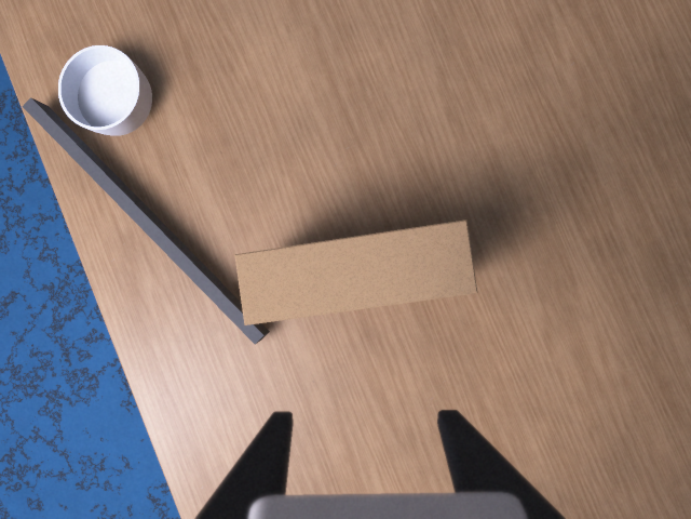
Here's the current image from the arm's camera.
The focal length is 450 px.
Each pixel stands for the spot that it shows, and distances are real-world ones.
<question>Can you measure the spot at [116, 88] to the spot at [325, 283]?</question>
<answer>27.0 cm.</answer>
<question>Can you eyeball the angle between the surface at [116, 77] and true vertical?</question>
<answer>90 deg.</answer>
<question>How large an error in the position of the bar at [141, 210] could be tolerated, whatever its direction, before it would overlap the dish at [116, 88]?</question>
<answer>1.3 cm.</answer>
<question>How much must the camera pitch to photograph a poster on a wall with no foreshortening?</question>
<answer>86 deg.</answer>
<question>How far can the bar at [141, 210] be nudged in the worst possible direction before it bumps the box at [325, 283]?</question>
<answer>1.8 cm.</answer>
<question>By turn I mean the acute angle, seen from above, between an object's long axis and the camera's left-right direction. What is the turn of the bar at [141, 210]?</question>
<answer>45 deg.</answer>
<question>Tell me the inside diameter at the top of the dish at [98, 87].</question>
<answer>6.5 cm.</answer>
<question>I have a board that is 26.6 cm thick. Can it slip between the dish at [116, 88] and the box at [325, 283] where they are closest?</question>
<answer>No.</answer>
